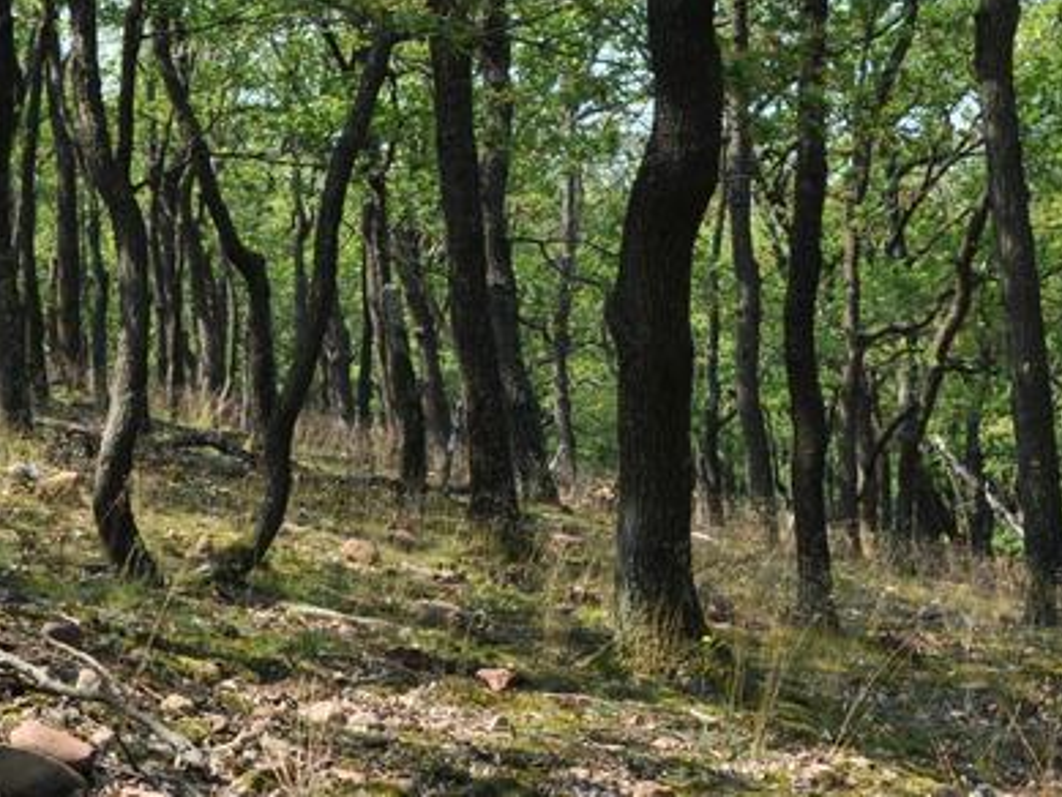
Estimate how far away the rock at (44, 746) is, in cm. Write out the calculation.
Endpoints: (10, 728), (94, 756)
Physical size ≈ 26.7 cm
Size in pixels = sqrt((94 - 10)^2 + (756 - 728)^2) = 89 px
Focal length ≈ 1600 px
Depth = focal length * physical size / size in pixels = 1600 * 26.7 / 89 = 480.0 cm
